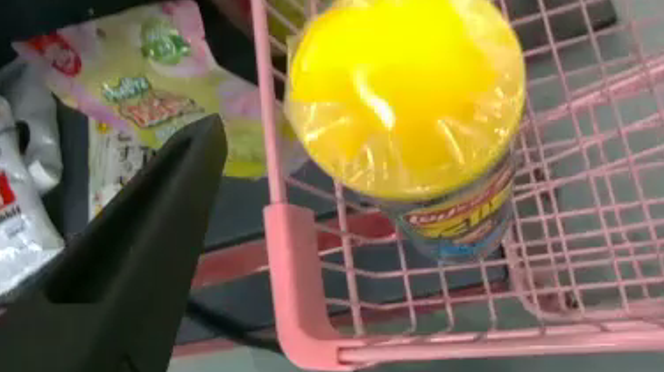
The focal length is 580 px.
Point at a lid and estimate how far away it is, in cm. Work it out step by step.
Position in the image: (407, 85)
Edges: (288, 88), (523, 88)
Span in pixels = 523 - 288 = 235 px
Real span: about 7.0 cm
Distance = focal length * real span / span in pixels = 580 * 7.0 / 235 = 17.3 cm
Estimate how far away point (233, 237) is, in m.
0.56
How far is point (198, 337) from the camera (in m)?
1.03
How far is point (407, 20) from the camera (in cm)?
17.5
